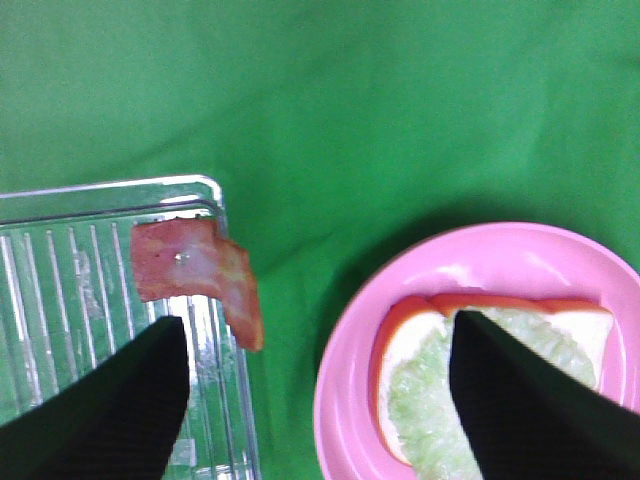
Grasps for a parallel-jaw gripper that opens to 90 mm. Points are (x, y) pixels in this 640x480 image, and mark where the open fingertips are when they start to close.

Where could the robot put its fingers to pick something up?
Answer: [[196, 289], [284, 277]]

